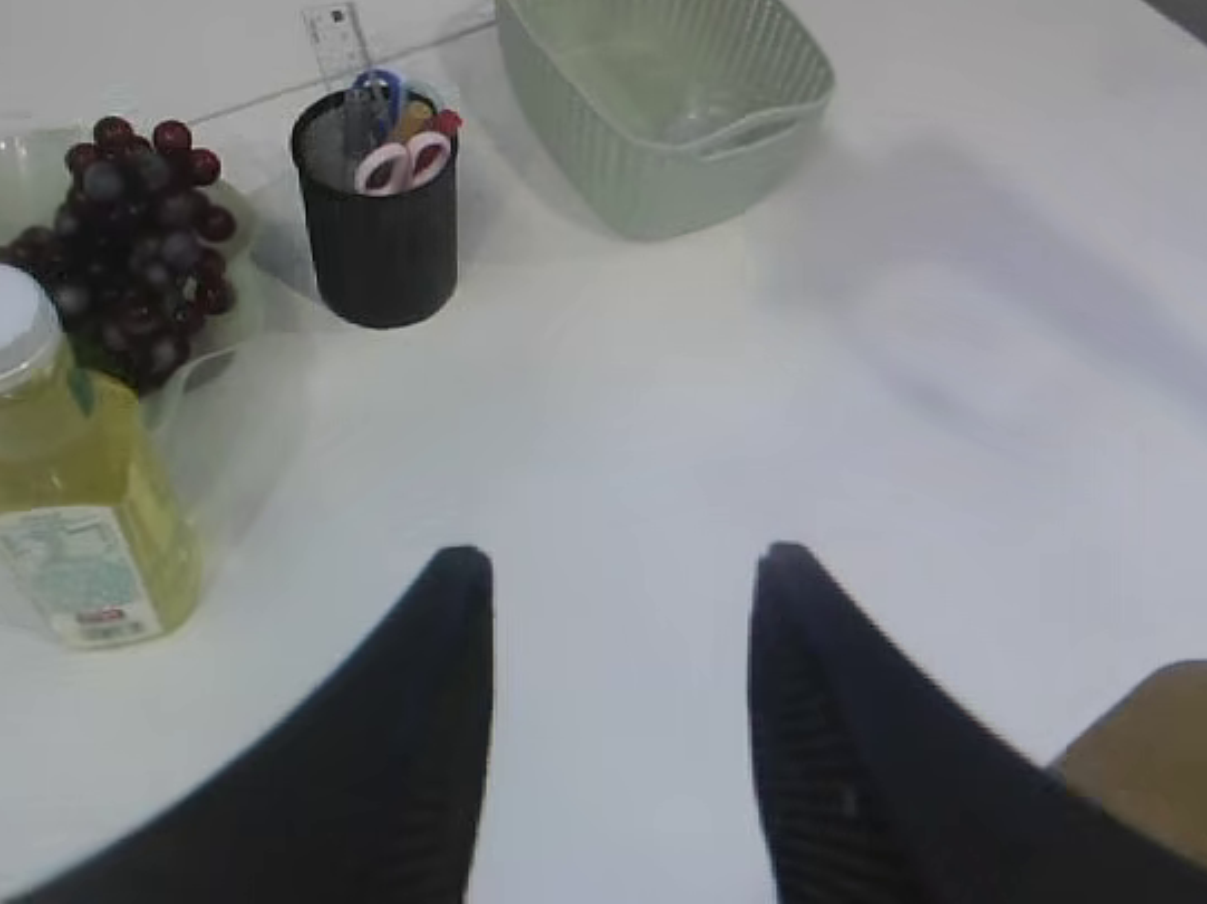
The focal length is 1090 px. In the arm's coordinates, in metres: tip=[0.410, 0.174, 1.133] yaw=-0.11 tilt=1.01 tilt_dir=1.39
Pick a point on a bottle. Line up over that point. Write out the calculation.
Bottle: at (63, 485)
Going straight down, the gripper lands: below the image
Error right in the image ≈ -0.167 m
Error up in the image ≈ 0.140 m
Image right, in the arm's axes = (cos(yaw), sin(yaw)) = (cos(-0.11), sin(-0.11)) = (0.994, -0.110)
Image up, in the arm's axes = (-sin(yaw), cos(yaw)) = (0.110, 0.994)
Move = error right * image right + error up * image up = -0.167 * (0.994, -0.110) + 0.140 * (0.110, 0.994) = (-0.151, 0.158) m
Target = tip + move = (0.410, 0.174) + (-0.151, 0.158) = (0.259, 0.332) m
Length of the move = sqrt((-0.151)^2 + 0.158^2) = 0.219 m
Lined up already (within 0.02 m)? 0.219 >= 0.02, so no
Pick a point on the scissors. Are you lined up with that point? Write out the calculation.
Scissors: at (411, 161)
Going straight down, the gripper lands: below the image
Error right in the image ≈ -0.070 m
Error up in the image ≈ 0.339 m
Image right, in the arm's axes = (cos(yaw), sin(yaw)) = (cos(-0.11), sin(-0.11)) = (0.994, -0.110)
Image up, in the arm's axes = (-sin(yaw), cos(yaw)) = (0.110, 0.994)
Move = error right * image right + error up * image up = -0.070 * (0.994, -0.110) + 0.339 * (0.110, 0.994) = (-0.032, 0.345) m
Target = tip + move = (0.410, 0.174) + (-0.032, 0.345) = (0.378, 0.519) m
Length of the move = sqrt((-0.032)^2 + 0.345^2) = 0.346 m
Lined up (within 0.02 m)? 0.346 >= 0.02, so no
